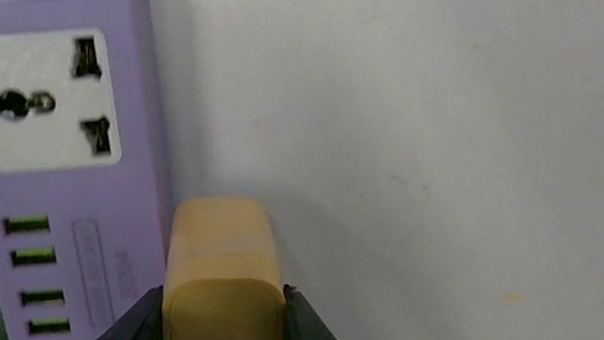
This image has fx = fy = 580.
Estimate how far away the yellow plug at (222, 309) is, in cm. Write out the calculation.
Real span: about 2.7 cm
Edges: (163, 309), (283, 309)
Span in the image = 283 - 163 = 120 px
Depth = focal length * real span / span in the image = 580 * 2.7 / 120 = 13.1 cm
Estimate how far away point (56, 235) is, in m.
0.15
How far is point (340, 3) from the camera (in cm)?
16.3
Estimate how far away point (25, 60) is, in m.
0.14
